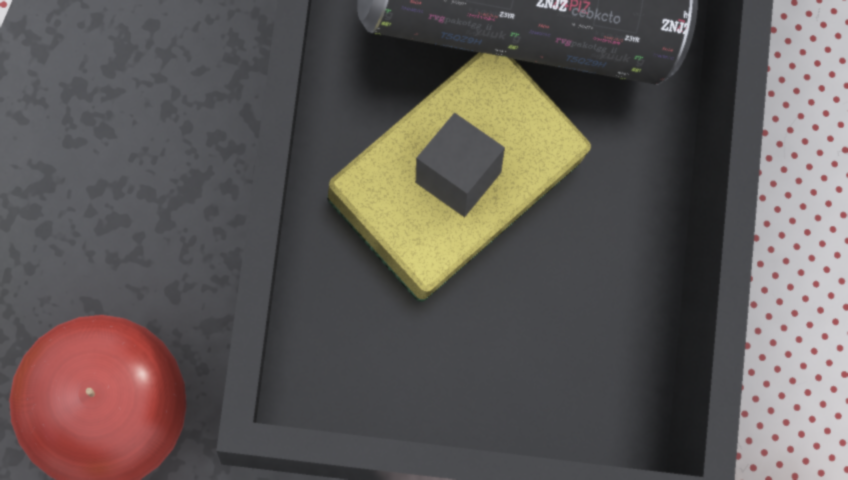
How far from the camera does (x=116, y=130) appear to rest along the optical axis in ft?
2.655

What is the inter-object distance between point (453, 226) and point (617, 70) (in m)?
0.094

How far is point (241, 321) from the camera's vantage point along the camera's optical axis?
723 millimetres

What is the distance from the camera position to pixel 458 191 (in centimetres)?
75.3

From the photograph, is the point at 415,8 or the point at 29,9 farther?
the point at 29,9

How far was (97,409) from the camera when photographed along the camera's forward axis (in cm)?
72.3

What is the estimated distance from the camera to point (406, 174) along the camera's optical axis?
781mm

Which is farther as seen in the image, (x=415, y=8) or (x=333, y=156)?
(x=333, y=156)

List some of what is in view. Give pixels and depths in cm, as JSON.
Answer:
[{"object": "block", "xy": [459, 164], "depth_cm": 75.3}]

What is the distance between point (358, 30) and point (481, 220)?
0.108 metres

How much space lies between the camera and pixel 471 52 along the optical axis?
0.826 meters

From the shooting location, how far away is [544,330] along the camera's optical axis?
2.642 feet

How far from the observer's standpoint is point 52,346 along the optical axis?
2.410 feet

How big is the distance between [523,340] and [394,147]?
10.1cm

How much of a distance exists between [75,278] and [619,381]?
23.6cm

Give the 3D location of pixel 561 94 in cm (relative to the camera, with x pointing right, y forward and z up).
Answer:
(6.1, 82.6, 6.4)

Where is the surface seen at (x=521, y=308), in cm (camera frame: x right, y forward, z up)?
(4.2, 80.6, -2.9)
